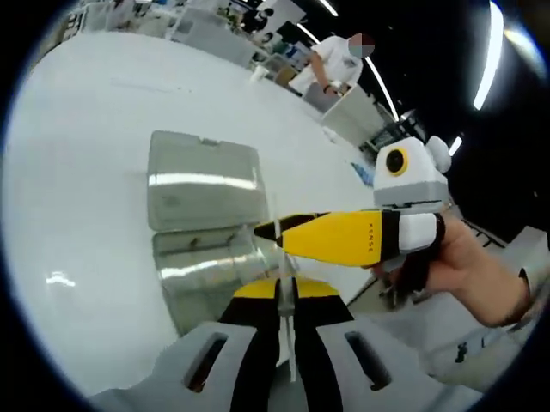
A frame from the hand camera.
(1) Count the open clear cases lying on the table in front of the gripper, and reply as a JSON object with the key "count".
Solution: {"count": 1}
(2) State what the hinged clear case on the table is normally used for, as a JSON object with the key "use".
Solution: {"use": "storing small items"}
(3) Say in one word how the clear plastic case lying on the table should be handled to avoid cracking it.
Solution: Gently
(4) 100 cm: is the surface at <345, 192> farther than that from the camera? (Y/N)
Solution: N
